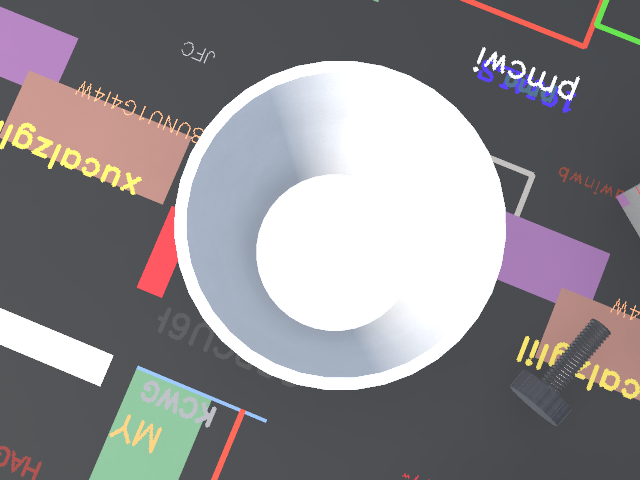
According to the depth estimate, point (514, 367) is 32.2 centimetres from the camera.
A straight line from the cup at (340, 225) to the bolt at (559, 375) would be 8.5 centimetres long.
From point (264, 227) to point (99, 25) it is 9.0 centimetres.
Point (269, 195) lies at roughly 31.4 centimetres from the camera.
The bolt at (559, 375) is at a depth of 31.0 centimetres.
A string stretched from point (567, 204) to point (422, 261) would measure 5.7 centimetres.
